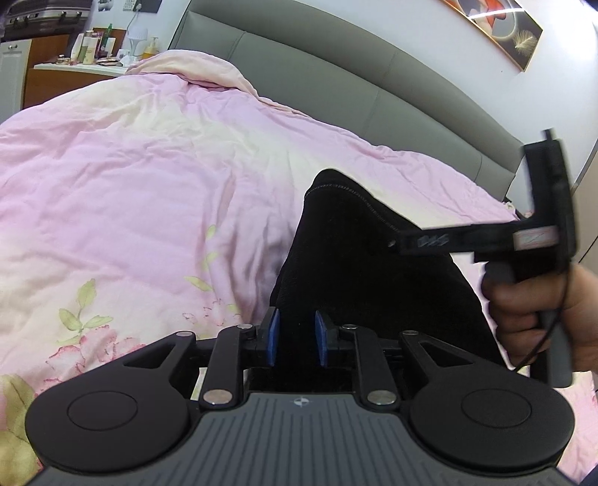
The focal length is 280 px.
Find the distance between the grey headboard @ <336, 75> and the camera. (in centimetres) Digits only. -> 96.8
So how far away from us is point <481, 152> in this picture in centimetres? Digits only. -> 113.7
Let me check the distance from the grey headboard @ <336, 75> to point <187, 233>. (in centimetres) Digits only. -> 101.3
